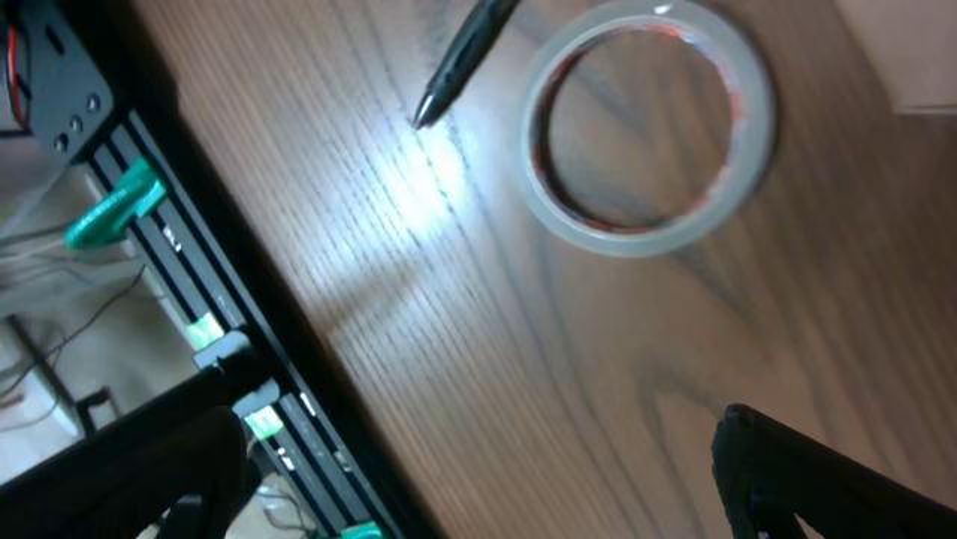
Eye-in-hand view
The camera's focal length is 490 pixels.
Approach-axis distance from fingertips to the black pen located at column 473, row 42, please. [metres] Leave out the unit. 0.141
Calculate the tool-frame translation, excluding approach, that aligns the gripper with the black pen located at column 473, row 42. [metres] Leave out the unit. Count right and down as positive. [-0.001, -0.073]
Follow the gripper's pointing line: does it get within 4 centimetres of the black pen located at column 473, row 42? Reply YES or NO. NO.
